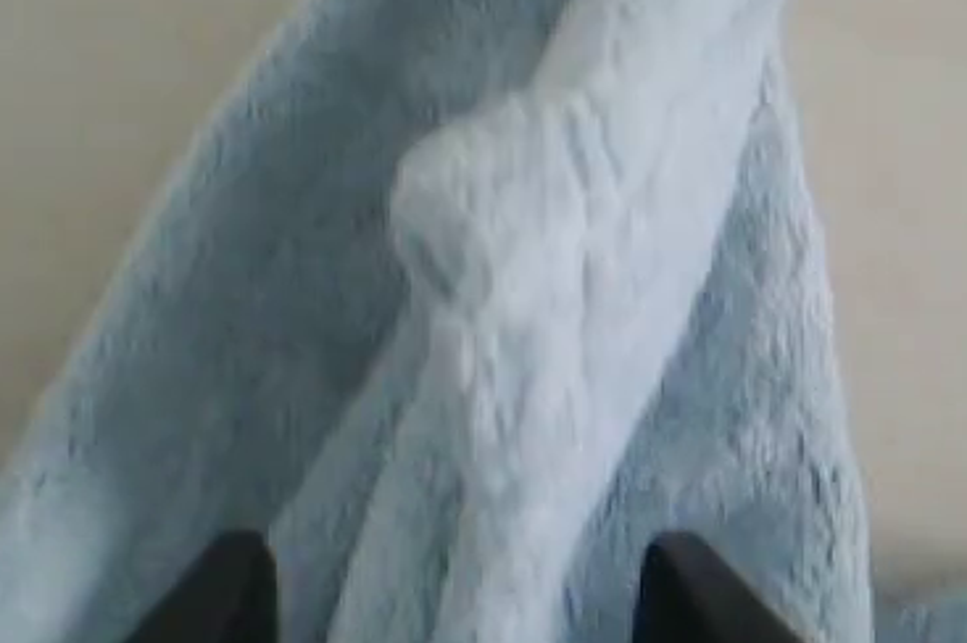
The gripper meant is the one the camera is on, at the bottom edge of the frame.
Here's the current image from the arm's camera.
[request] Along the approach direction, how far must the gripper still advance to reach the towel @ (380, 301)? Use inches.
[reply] 3.9
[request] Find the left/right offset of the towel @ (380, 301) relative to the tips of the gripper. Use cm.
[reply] left by 1.4
